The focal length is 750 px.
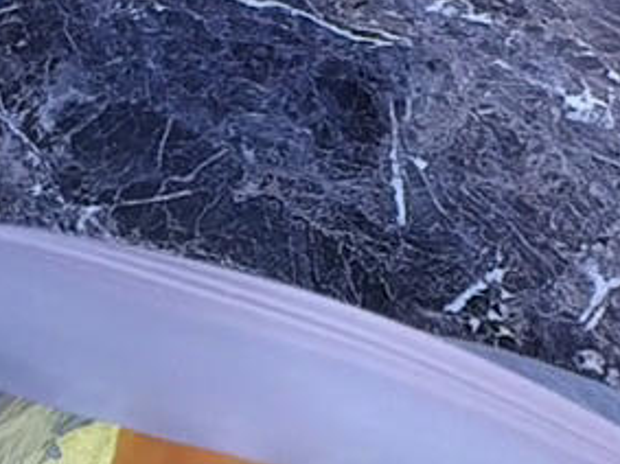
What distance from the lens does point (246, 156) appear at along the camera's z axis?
0.437 m

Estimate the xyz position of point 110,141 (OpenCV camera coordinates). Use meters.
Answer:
(-0.123, -0.058, 0.454)

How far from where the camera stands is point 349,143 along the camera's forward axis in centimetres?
43.5

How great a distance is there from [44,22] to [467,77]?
0.993 ft

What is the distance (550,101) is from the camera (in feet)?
1.441

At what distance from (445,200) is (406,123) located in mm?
56

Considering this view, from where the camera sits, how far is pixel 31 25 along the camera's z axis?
518 mm

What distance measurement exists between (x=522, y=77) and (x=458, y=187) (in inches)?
3.61

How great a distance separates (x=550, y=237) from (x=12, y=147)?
33.5cm

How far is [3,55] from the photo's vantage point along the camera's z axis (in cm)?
50.4

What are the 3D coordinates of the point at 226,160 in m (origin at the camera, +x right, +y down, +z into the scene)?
(-0.048, -0.042, 0.438)

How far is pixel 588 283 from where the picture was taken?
381 mm

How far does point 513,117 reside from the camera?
1.429ft

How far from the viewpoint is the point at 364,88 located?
1.491ft

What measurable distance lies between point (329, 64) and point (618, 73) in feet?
0.607

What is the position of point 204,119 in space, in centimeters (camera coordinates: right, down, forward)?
(-6.3, -6.9, 45.5)

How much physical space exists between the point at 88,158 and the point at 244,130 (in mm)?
98

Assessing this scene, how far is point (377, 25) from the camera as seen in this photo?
1.573 ft
